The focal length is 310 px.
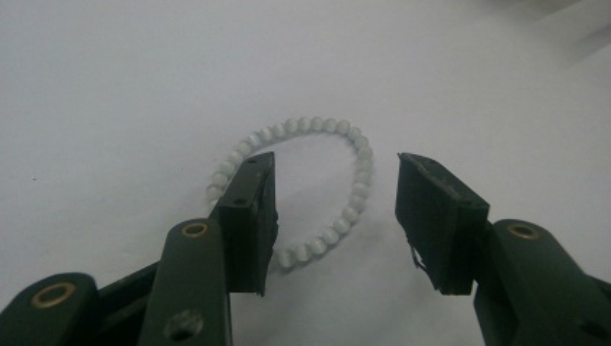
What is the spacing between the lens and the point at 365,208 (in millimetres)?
121

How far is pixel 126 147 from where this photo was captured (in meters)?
0.127

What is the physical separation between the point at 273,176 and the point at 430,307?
67 millimetres

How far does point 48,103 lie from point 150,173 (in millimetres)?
64

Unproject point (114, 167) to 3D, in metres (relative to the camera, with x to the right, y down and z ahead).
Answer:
(-0.075, -0.002, 0.122)

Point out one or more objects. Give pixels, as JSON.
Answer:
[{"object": "bracelet", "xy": [346, 216]}]

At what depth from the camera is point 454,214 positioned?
0.069 m

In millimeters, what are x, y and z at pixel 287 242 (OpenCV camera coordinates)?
(-6, 25, 111)

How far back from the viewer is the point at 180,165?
125 mm

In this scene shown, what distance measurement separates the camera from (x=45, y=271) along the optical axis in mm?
100

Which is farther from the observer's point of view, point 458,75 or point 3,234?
point 458,75

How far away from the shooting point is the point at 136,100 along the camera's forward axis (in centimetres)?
14.2

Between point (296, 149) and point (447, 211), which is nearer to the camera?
point (447, 211)

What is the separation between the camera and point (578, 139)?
0.492ft

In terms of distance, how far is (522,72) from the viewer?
175mm

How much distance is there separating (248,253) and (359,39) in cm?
15.0

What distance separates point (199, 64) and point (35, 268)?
109 mm

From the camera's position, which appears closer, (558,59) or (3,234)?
(3,234)
